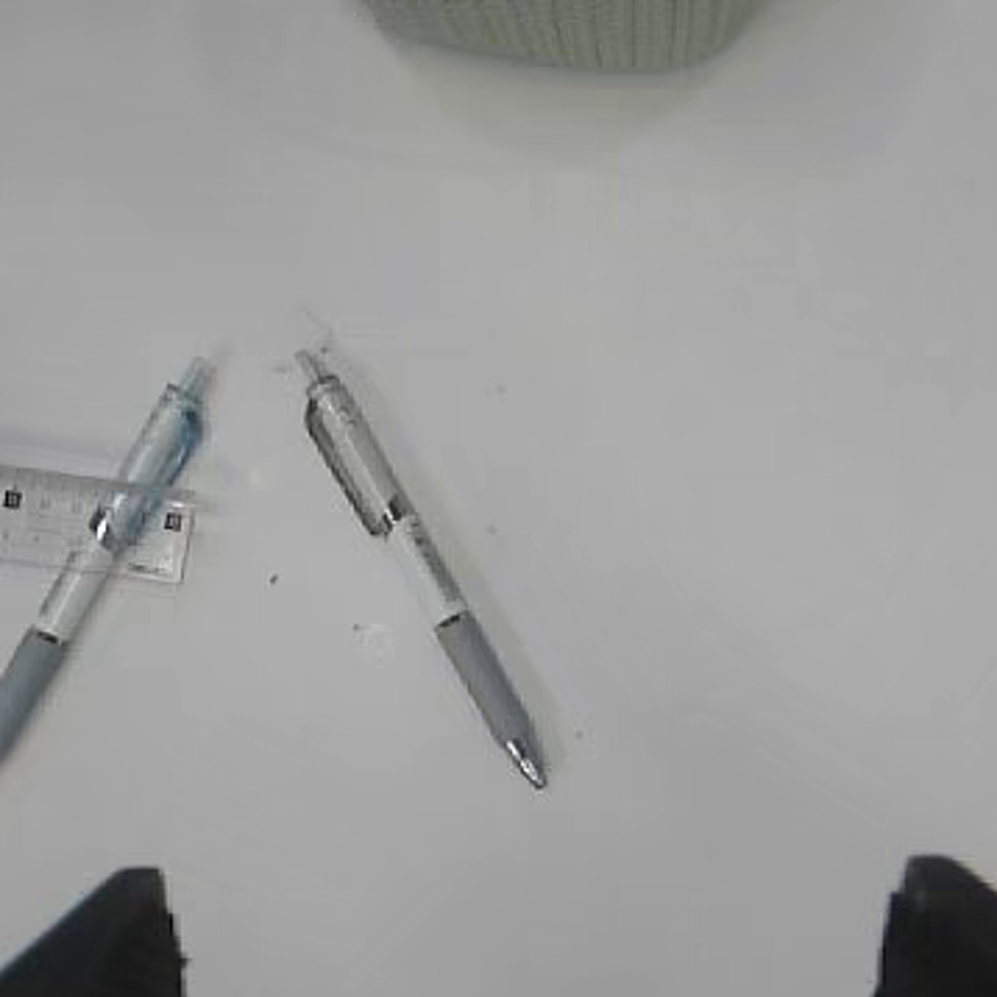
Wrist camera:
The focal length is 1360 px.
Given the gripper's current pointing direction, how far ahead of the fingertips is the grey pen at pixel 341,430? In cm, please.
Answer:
29.6cm or so.
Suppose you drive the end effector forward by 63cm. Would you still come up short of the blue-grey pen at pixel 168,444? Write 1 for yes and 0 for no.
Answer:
0
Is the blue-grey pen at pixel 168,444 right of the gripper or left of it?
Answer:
Easy: left.
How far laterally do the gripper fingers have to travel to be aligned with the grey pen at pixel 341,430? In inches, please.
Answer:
Just about 1.9in to the left.
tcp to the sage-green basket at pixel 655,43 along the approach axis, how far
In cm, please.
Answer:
Estimated 32.4cm.
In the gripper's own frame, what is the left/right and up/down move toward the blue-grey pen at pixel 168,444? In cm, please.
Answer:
The in-plane displacement from the gripper axis to the blue-grey pen at pixel 168,444 amounts to 10.1cm to the left and 5.1cm down.
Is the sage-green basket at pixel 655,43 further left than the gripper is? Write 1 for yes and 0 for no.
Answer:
0
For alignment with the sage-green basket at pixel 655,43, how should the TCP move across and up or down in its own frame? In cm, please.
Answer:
The gripper should go 4.5cm to the right and 6.0cm up.
